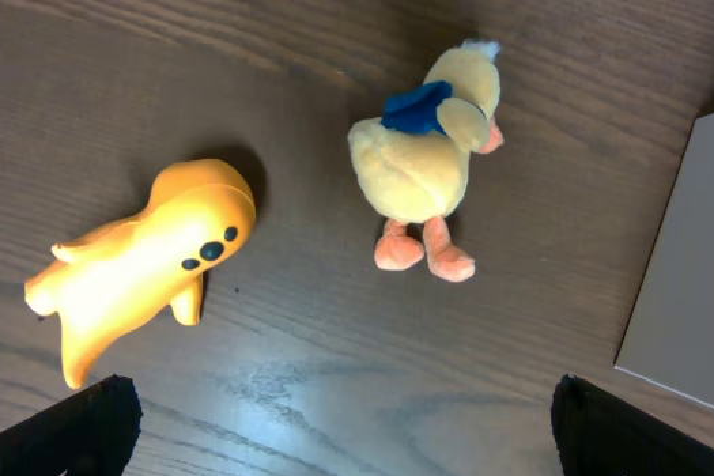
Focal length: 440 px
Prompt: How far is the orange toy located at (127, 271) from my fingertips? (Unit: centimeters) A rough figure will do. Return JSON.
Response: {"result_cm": 19}

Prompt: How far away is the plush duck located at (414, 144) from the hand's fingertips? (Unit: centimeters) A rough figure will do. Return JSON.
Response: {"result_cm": 18}

